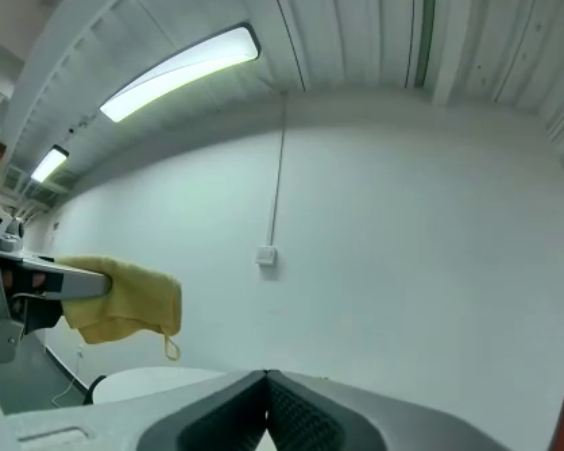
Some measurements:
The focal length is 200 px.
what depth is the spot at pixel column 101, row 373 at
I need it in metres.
It's roughly 0.96 metres from the lens.
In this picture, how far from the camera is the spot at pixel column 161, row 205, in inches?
Roughly 53 inches from the viewpoint.
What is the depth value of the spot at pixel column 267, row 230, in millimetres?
Its depth is about 1034 millimetres.
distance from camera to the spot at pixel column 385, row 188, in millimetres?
The depth is 959 millimetres.
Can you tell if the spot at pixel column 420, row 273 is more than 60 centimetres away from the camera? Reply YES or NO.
YES
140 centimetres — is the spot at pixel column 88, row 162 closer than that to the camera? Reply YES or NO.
NO
